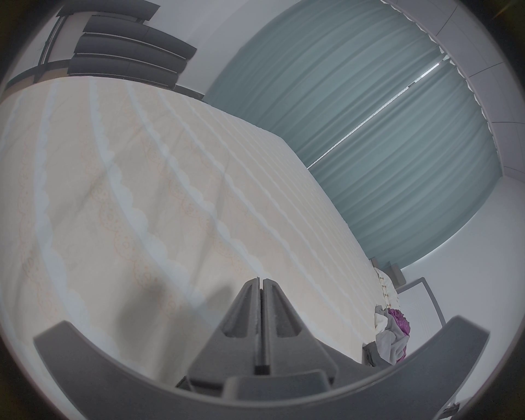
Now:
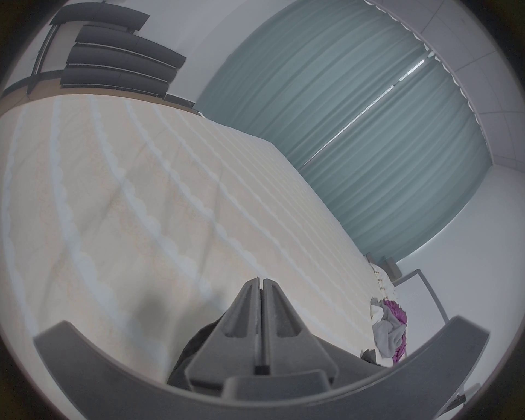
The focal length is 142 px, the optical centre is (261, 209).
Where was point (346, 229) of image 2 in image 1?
[353, 231]
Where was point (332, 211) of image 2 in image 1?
[341, 212]
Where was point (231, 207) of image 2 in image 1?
[236, 202]
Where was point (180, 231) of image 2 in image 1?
[172, 229]
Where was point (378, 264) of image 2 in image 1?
[383, 269]
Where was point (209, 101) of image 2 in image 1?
[219, 93]
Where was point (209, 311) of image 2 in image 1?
[203, 331]
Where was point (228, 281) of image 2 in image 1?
[228, 293]
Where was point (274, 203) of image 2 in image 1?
[284, 200]
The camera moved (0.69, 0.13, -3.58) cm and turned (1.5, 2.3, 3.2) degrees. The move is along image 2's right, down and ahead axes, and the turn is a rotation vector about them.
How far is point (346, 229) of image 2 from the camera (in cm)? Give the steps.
Same point in image 1: (353, 231)
Lens distortion: too large to triangulate
Estimated depth ≈ 144.0 cm
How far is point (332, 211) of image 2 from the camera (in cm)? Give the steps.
Same point in image 1: (341, 212)
Lens distortion: too large to triangulate
Estimated depth ≈ 143.1 cm
